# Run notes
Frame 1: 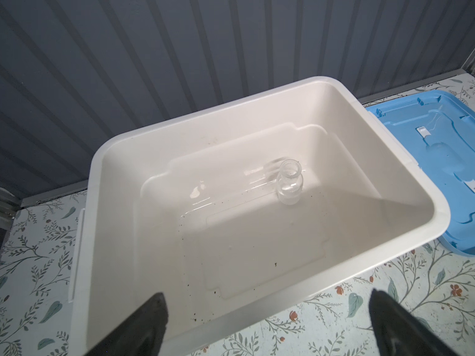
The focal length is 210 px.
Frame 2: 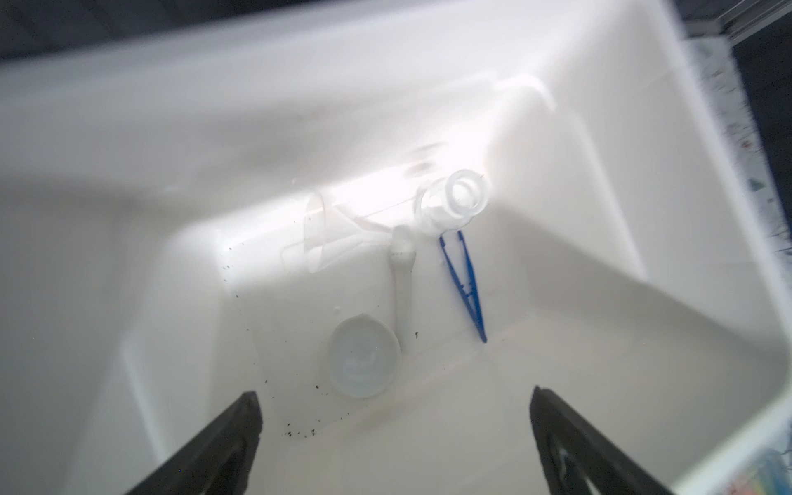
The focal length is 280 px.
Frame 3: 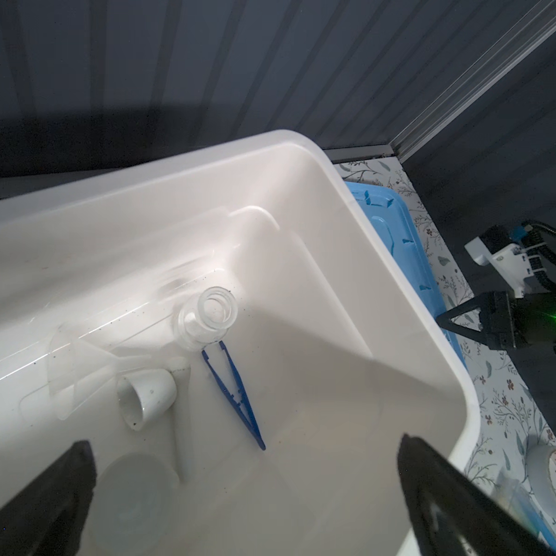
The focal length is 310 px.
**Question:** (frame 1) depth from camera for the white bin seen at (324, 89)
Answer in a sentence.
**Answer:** The white bin seen at (324, 89) lies at roughly 0.294 m from the camera.

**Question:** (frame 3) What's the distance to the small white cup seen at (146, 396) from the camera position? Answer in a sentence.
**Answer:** The estimated depth of the small white cup seen at (146, 396) from the camera is 0.247 m.

